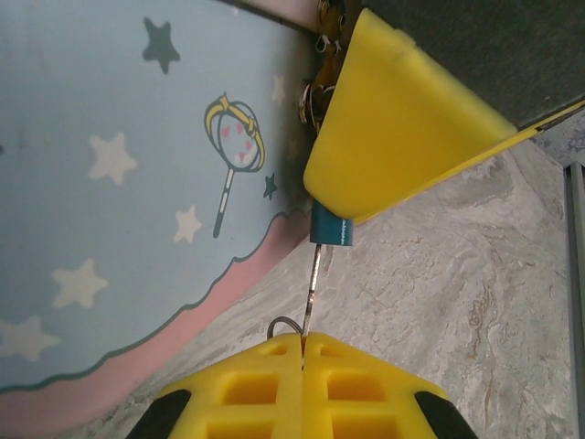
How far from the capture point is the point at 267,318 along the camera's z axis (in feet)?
0.623

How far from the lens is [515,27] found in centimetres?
4.8

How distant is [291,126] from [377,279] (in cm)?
18.4

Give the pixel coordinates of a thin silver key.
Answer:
(313, 275)

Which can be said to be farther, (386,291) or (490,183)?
(490,183)

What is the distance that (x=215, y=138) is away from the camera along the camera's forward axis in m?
0.060

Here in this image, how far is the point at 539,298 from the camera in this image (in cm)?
31.1

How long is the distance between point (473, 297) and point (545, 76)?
25.9cm

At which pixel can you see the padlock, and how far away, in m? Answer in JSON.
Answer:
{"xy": [331, 230], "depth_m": 0.081}

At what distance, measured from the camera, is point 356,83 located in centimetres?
6.1

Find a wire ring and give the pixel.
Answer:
(281, 324)

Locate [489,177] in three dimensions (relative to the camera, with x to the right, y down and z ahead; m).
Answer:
(0.230, -0.048, 0.412)

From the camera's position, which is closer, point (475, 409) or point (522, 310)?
point (475, 409)

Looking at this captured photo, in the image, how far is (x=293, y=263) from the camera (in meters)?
0.219

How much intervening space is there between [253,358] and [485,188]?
15.42 inches

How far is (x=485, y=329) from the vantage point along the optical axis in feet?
0.841

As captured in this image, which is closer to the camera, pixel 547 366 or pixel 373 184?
pixel 373 184

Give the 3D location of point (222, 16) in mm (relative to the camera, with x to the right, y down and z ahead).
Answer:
(-10, -31, 54)

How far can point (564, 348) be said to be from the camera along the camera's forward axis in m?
0.283

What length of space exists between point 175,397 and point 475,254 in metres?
0.304
